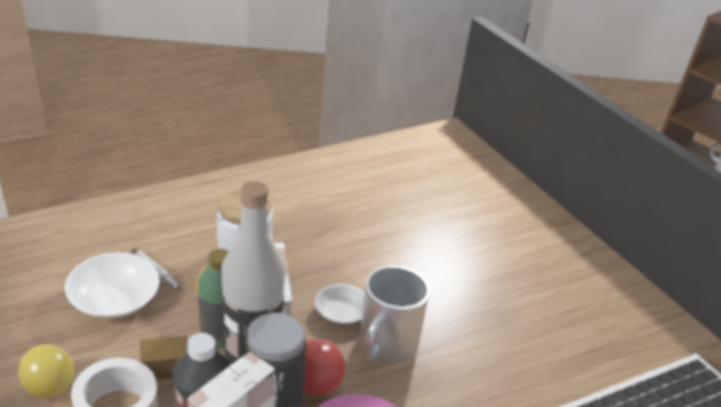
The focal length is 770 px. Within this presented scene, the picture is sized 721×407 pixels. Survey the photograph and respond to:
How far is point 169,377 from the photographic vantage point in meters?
0.993

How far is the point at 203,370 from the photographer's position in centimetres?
84.4

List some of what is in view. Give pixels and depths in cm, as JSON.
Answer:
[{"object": "ball", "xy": [46, 370], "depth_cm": 90.6}, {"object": "bowl", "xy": [112, 284], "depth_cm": 112.3}, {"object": "bottle", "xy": [251, 272], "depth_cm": 87.8}]

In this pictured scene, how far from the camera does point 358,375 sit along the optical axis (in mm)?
1036

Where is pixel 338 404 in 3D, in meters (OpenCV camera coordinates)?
(-0.027, 0.255, 0.971)

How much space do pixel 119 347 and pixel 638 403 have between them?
2.249 feet

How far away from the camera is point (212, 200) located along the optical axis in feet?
4.343

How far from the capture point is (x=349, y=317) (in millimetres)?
1119

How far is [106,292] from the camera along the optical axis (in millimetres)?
1108

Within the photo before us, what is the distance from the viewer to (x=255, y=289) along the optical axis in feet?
2.899

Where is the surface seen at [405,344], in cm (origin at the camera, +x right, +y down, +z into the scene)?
(5.9, 18.9, 104.2)

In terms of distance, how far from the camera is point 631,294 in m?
1.227
